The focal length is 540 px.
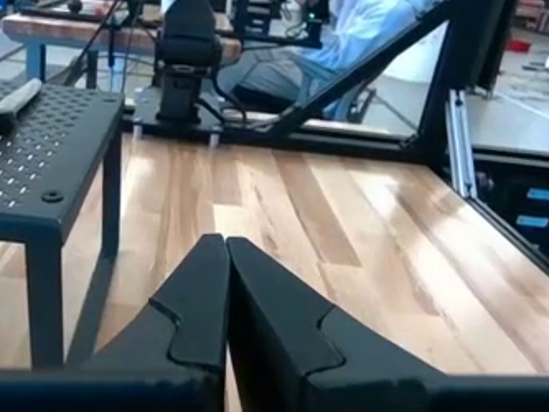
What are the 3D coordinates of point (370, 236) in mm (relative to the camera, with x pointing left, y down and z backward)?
(-91, 30, -559)

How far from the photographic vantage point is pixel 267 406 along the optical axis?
0.078m

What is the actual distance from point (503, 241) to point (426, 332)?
217 millimetres

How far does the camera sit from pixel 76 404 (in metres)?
0.034

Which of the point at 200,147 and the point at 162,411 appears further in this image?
the point at 200,147

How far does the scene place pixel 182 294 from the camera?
79mm

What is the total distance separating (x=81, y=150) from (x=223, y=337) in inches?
9.19

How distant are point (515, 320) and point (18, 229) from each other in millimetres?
410

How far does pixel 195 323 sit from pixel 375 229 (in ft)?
1.701

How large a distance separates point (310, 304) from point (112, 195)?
0.374 m

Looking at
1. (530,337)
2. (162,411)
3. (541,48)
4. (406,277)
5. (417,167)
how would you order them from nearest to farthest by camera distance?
1. (162,411)
2. (530,337)
3. (406,277)
4. (417,167)
5. (541,48)

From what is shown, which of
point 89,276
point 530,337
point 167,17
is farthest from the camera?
point 167,17

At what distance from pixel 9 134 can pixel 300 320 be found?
0.266 metres

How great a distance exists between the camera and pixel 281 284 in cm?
8.5

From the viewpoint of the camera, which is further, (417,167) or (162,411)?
(417,167)

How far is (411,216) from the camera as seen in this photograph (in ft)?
2.039

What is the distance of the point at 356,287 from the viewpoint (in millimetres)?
473

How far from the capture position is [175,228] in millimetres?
501

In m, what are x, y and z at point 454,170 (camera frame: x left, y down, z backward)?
(-0.222, -0.046, -0.725)

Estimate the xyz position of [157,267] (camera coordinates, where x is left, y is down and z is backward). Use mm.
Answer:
(97, 51, -436)

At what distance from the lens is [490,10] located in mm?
753

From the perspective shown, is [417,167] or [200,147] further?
[417,167]

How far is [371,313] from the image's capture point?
0.443 meters
